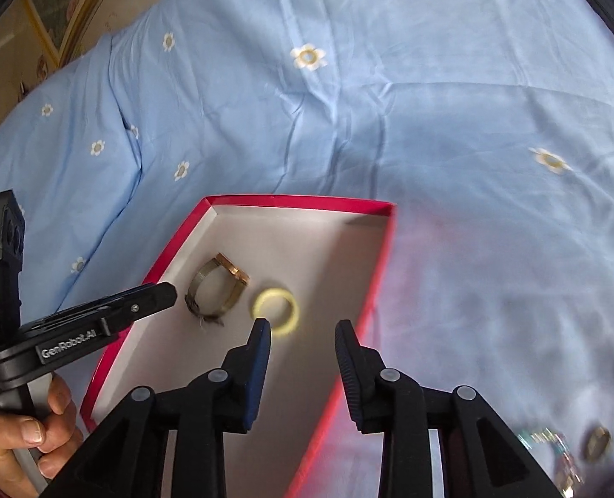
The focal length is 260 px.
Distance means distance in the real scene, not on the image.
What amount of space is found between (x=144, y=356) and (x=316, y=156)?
30.4 cm

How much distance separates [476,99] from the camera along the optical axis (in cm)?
22.7

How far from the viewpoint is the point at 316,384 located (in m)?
0.146

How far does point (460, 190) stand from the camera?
0.190 meters

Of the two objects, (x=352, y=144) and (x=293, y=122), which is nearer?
(x=352, y=144)

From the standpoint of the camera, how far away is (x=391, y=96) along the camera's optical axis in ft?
0.920

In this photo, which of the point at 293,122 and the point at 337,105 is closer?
the point at 337,105

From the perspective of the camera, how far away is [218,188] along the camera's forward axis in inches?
14.75

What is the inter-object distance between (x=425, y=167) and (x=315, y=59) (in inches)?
8.54

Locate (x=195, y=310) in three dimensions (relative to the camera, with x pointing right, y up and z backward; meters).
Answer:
(-0.097, -0.054, -0.209)

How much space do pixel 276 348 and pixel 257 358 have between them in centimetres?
8.9

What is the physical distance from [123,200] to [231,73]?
1.406 ft

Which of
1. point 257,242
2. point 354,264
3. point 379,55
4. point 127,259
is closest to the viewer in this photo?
point 354,264

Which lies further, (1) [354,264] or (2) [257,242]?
(2) [257,242]

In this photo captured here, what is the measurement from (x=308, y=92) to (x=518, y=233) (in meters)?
0.305

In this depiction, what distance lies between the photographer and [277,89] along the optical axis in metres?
0.335

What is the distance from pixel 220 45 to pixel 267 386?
18.95 inches

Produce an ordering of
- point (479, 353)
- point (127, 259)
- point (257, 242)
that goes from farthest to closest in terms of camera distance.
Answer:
point (127, 259), point (257, 242), point (479, 353)

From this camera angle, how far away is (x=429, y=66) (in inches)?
9.66

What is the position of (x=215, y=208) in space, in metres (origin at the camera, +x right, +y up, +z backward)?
(-0.104, 0.047, -0.285)

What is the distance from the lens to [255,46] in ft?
0.996

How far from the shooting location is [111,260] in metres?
0.401

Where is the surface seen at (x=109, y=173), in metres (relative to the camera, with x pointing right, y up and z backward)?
(-0.511, 0.205, -0.520)
